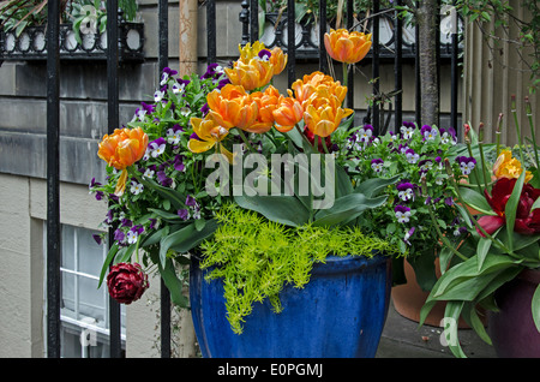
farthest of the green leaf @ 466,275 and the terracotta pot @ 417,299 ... The terracotta pot.
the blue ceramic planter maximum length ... 0.37 m.
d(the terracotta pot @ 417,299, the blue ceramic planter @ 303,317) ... 0.79 m.
